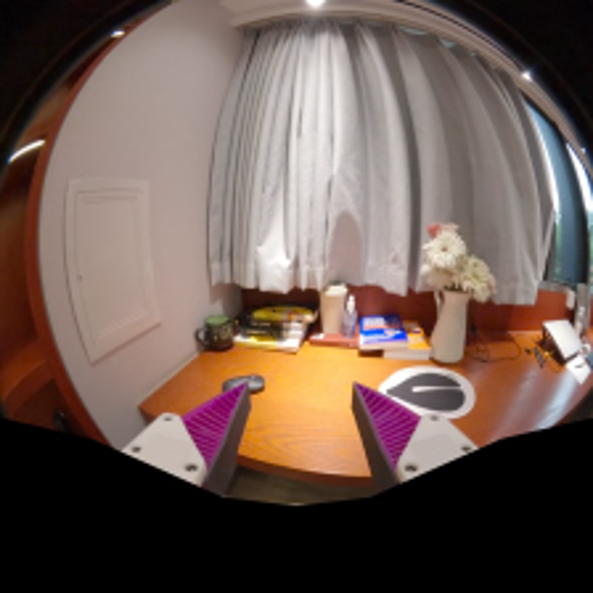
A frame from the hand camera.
**Question:** From this vantage point, how far off is the point at <456, 138>? Answer in cm.
**Answer:** Roughly 54.5 cm from the viewpoint.

**Question:** Work out how far the point at <414, 221> is from the camera's viewpoint. Answer in cm.
**Answer:** About 66.3 cm from the camera.

**Question:** What is the direct line distance between the point at <319, 266> and the point at <308, 305>? Answer in cm.
**Answer:** ~22.9 cm

**Question:** Need depth of the point at <289, 255> from the camera. Answer in cm.
**Answer:** I'd estimate 62.9 cm.

**Question:** closer one? the point at <432, 443> / the point at <319, 266>
**Answer:** That's the point at <432, 443>.

**Question:** At what distance from the camera does the point at <342, 469> appear? Answer in cm.
**Answer:** Around 29.6 cm.

**Question:** Please tell me the depth of the point at <308, 305> as seen from the camera. Answer in cm.
**Answer:** It's 84.8 cm away.

